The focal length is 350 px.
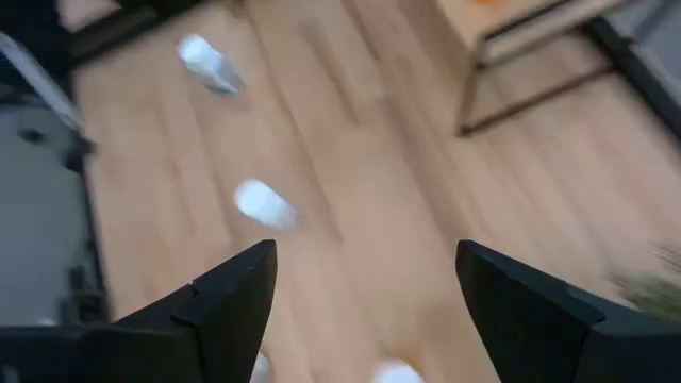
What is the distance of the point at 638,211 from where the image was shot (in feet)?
1.22

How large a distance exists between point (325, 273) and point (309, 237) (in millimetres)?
50

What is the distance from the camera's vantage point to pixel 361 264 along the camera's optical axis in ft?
1.37

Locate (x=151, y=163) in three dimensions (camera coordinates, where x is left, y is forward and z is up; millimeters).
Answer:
(280, 518, 45)

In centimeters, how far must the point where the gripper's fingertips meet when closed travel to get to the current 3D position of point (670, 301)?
25.9

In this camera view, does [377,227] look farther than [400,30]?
No

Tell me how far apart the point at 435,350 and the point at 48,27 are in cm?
77.2

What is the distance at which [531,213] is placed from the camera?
0.39 m

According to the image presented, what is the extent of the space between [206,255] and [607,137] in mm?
514

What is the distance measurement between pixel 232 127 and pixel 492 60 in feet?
1.18

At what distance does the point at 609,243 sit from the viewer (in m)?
0.37

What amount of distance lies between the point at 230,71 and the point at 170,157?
155 millimetres

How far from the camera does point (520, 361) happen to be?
0.08 m

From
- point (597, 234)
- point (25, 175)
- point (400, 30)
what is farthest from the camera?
point (25, 175)

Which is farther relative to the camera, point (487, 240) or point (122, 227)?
point (122, 227)

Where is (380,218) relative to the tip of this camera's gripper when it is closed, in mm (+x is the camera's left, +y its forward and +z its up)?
(-42, 319, -13)

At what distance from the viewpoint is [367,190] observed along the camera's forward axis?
1.446 feet

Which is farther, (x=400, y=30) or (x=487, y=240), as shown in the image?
(x=400, y=30)

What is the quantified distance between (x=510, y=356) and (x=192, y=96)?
0.56 metres

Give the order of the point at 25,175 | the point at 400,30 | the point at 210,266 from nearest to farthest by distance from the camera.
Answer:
the point at 210,266 < the point at 400,30 < the point at 25,175

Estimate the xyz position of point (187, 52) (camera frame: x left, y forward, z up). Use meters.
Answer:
(0.198, 0.454, 0.186)

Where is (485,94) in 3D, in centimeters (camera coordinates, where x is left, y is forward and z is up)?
(-19.0, 44.2, 12.8)

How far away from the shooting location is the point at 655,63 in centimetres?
39.4

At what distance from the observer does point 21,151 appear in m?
0.56

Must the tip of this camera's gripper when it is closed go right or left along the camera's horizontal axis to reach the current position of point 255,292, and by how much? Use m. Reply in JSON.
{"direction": "left", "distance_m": 0.031}

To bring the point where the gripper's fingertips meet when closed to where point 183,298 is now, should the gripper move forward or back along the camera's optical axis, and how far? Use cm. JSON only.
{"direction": "back", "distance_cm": 4.2}

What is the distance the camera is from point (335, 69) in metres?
0.50
